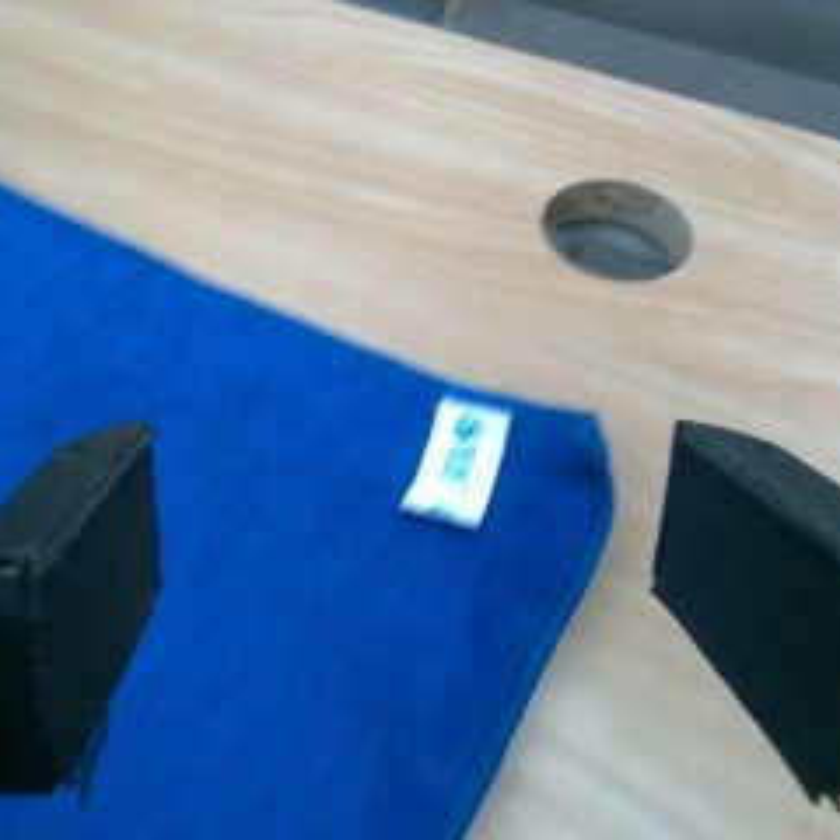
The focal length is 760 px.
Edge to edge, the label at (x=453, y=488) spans 1.9cm.
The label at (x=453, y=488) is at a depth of 19.6cm.
